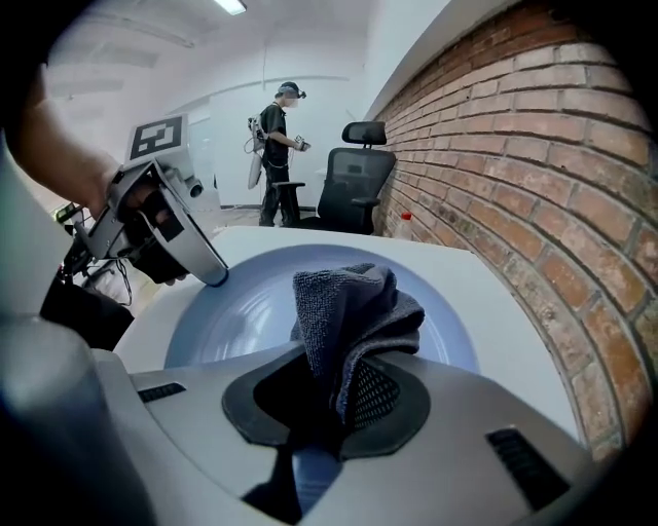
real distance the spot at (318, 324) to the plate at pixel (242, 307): 0.12 meters.
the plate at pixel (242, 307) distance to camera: 0.15 meters.
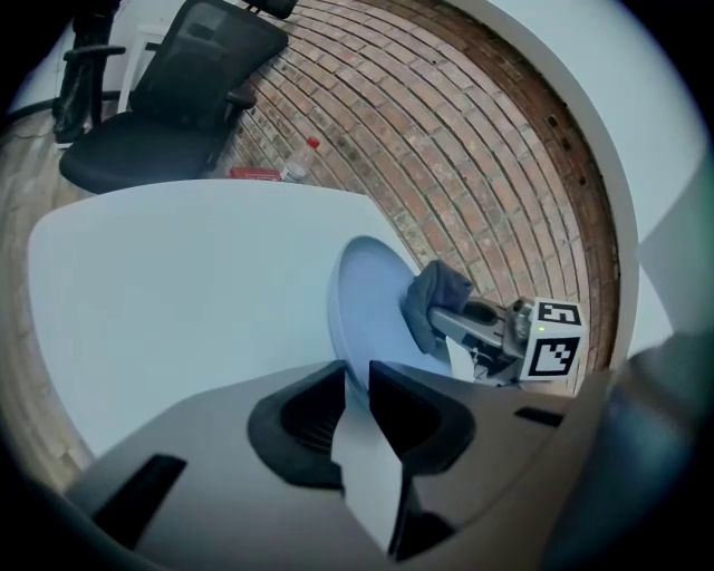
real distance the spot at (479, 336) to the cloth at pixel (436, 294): 0.07 meters.
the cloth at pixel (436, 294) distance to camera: 0.21 meters.
